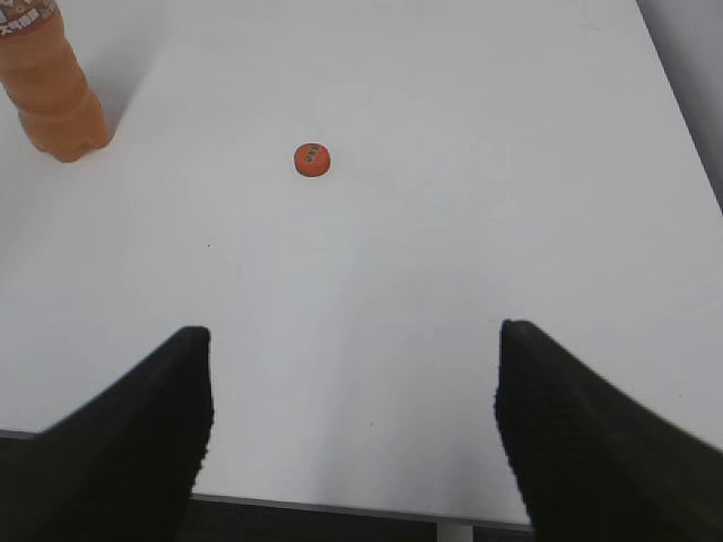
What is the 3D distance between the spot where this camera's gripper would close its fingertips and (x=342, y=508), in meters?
0.218

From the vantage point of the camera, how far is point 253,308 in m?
0.378

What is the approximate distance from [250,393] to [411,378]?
10.1cm

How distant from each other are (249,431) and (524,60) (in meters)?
0.445

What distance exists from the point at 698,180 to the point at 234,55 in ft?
1.440

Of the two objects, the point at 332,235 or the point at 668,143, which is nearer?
the point at 332,235

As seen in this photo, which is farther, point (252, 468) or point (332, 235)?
point (332, 235)

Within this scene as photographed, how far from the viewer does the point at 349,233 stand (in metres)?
0.421

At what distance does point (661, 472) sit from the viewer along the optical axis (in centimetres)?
6.8

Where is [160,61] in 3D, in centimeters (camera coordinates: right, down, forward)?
(-19.9, -18.5, 54.6)

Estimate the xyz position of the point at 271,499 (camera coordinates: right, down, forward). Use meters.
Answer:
(-0.051, 0.136, 0.305)

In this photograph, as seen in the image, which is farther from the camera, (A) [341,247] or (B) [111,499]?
(A) [341,247]

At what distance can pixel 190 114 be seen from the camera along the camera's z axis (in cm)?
50.0

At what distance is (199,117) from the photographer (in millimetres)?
497

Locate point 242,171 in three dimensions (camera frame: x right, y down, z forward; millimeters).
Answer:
(-101, -66, 458)

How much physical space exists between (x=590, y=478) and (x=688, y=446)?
0.014 metres

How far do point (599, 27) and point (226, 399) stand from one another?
0.542 metres

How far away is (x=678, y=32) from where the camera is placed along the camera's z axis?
0.572 m

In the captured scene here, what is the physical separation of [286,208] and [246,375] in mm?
141

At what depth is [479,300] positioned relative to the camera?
15.22 inches

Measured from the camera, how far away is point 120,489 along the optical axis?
0.076 metres

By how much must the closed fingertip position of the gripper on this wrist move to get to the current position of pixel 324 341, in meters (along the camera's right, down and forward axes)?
(-0.025, 0.035, 0.243)

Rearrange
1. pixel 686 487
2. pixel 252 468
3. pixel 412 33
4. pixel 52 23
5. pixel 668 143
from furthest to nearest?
pixel 412 33
pixel 668 143
pixel 52 23
pixel 252 468
pixel 686 487

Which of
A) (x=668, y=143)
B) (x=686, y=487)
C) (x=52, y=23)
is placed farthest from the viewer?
(x=668, y=143)

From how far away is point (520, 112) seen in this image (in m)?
0.513

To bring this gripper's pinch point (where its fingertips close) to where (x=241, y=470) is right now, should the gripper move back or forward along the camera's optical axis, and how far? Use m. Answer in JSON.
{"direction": "forward", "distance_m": 0.193}

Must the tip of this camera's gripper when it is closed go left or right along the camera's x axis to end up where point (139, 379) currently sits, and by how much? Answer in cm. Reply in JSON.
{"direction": "left", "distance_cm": 3.6}
